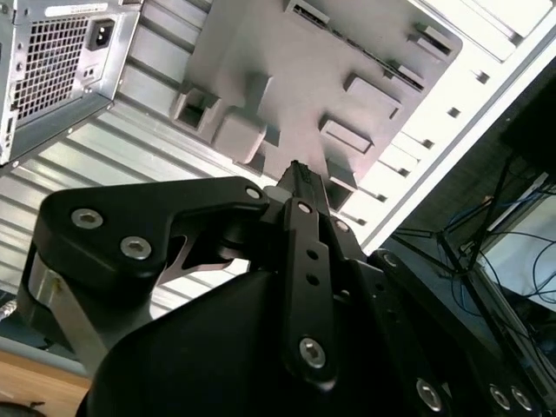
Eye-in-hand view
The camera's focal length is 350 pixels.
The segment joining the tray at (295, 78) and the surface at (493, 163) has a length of 45.9 in.
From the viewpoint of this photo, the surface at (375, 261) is 4.7 in away.
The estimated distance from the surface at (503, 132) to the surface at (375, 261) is 51.2 in.
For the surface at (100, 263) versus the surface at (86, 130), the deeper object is the surface at (86, 130).
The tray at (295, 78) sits 13.1 in from the camera.
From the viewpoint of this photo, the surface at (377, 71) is 12.8 in away.
